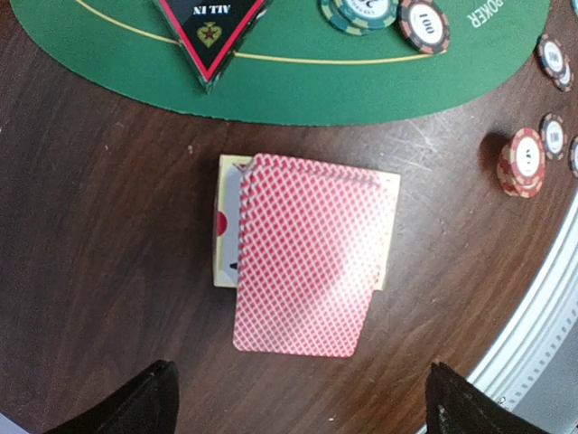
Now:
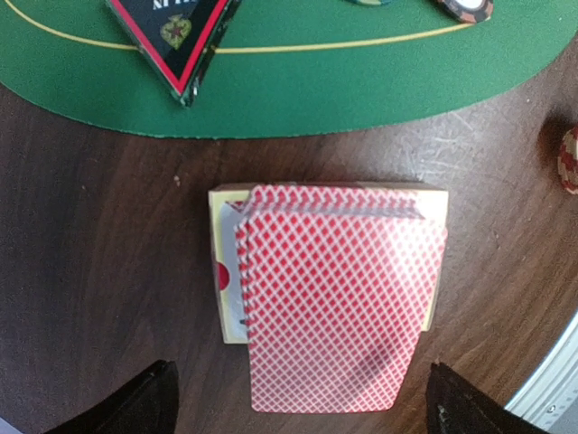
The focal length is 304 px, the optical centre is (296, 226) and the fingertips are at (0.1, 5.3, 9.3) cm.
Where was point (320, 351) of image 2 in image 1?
[295, 288]
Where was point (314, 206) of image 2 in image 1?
[300, 170]
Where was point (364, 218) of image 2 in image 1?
[335, 180]
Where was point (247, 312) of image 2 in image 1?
[241, 248]
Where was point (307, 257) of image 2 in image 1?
[292, 205]
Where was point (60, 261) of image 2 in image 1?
[69, 212]
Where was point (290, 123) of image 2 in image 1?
[285, 115]
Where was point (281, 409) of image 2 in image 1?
[258, 346]
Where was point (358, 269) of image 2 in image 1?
[329, 219]
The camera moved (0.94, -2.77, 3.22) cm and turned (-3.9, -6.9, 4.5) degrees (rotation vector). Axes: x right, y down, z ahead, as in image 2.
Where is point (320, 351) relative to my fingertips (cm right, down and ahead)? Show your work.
In image 1: (295, 288)
Lens distortion: too large to triangulate
Depth by eye ≈ 10.5 cm
Right of the camera ≈ 0.9 cm
Down from the camera ≈ 4.6 cm
Offset = (right, down, depth) − fingertips = (0.9, 4.6, 10.5) − (0.1, 5.3, 9.3) = (0.8, -0.7, 1.2) cm
If I closed now, would that point be between the fingertips? maybe
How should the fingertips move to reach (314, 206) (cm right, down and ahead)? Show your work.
In image 1: (300, 170)
Lens distortion: small
Corrected for the turn = (300, 170) rotated by (3.9, 6.9, -4.5) degrees = (332, 146)
Disparity in y = 146 − 206 = -60 px
Pixels from centre = 146 − 226 = -80 px
Depth = (focal length × move down − pixels from centre × move ahead) / disparity = (304 × (-2.77) − (-80) × 3.22) / (-60) = (-842.08 − (-257.6)) / (-60) = -584.48 / (-60) = 9.7 cm
Right of the camera = (x − centre x) × depth / focal length = (314 − 296) × 9.7 / 304 = 0.6 cm
Down from the camera = (y − centre y) × depth / focal length = (206 − 226) × 9.7 / 304 = -0.6 cm
Offset = (right, down, depth) − fingertips = (0.6, -0.6, 9.7) − (0.1, 5.3, 9.3) = (0.5, -5.9, 0.4) cm
If I closed now, would that point be between the fingertips? no
